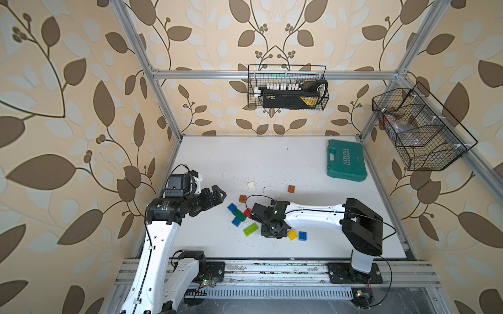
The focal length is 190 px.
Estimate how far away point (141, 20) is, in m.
0.78
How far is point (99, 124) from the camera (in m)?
0.66
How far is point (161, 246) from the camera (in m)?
0.43
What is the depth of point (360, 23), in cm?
78.0
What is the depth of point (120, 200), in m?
0.76
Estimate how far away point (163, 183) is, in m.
1.07
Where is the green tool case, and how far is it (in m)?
(346, 159), 1.040 m
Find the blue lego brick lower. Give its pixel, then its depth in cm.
(302, 236), 83.2 cm
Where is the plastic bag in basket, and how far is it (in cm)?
(407, 132), 70.5 cm
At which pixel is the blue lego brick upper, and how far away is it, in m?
(231, 207), 0.915 m
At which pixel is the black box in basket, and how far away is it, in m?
(311, 93), 0.841 m
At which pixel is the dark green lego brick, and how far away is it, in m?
(240, 215), 0.897 m
